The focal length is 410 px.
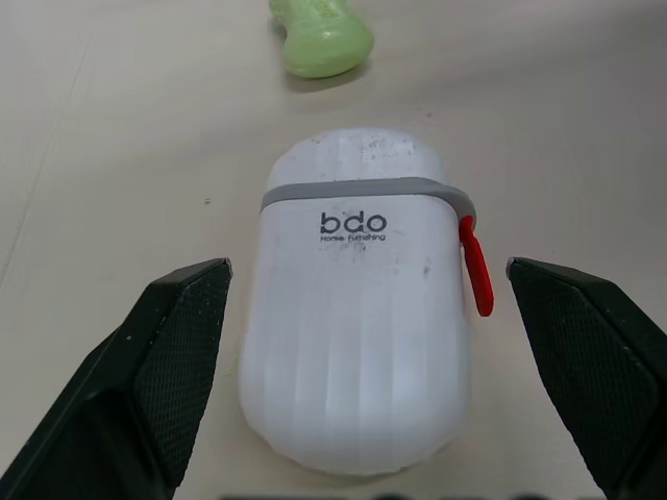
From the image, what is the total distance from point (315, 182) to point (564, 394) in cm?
9.8

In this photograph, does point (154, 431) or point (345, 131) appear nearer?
point (154, 431)

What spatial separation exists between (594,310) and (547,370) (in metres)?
0.02

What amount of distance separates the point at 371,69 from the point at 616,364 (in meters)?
0.23

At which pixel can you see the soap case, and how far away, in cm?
(359, 323), 11.6 cm

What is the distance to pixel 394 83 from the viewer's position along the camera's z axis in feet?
0.80

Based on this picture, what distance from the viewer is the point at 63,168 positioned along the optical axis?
0.25m

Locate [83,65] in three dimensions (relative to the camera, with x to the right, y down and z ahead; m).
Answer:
(-0.200, -0.148, 0.322)

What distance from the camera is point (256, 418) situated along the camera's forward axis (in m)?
0.11

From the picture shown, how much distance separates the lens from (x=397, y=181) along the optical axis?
0.460 ft

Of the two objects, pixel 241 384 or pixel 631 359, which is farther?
pixel 241 384

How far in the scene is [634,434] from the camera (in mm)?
61

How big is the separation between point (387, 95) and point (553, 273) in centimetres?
18.4

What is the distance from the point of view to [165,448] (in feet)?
0.21

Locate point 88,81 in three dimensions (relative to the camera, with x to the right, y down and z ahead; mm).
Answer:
(-187, -128, 307)

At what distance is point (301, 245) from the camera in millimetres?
133

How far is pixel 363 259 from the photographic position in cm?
12.6

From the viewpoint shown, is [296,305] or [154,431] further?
[296,305]
